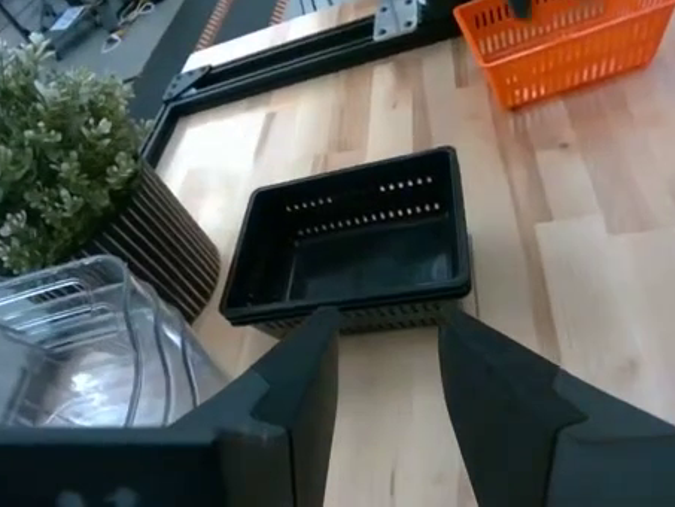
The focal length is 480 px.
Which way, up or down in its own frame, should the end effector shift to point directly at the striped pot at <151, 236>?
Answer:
Down.
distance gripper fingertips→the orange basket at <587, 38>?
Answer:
36.5 cm.
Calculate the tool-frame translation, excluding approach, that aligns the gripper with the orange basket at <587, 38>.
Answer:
Right by 17.7 cm, then up by 7.9 cm.
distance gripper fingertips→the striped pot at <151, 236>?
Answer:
28.3 cm.
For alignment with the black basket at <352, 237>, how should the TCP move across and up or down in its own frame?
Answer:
Left by 0.6 cm, then down by 7.4 cm.
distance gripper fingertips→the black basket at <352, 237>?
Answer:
28.5 cm.
